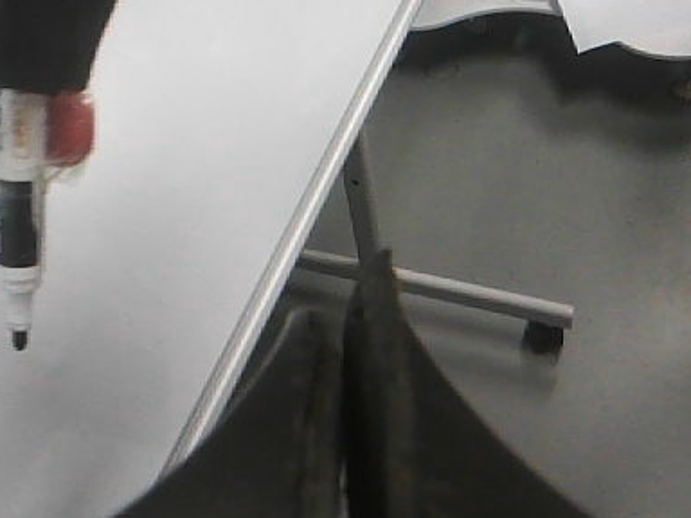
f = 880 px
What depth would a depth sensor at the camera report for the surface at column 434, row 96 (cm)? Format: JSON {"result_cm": 181}
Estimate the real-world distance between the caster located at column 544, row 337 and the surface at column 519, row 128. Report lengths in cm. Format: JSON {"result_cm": 49}
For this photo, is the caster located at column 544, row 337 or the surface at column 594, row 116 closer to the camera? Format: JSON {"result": "caster located at column 544, row 337"}
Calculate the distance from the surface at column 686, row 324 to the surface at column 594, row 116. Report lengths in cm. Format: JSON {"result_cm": 50}
